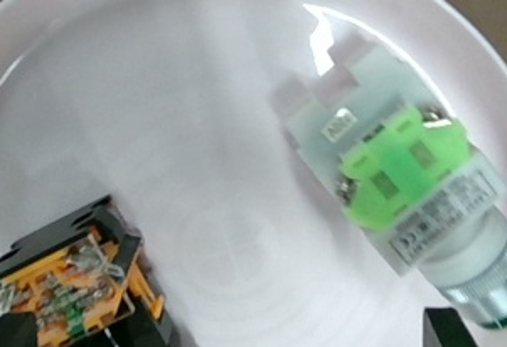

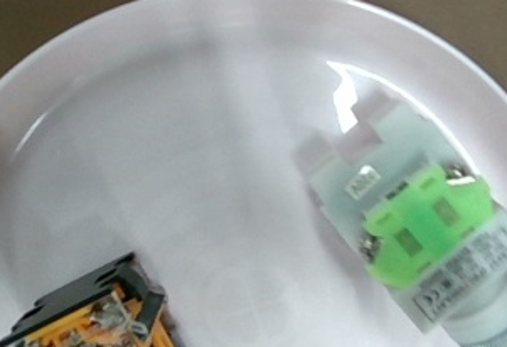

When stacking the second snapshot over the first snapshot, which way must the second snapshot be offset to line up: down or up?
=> up
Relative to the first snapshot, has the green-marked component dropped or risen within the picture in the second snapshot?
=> dropped
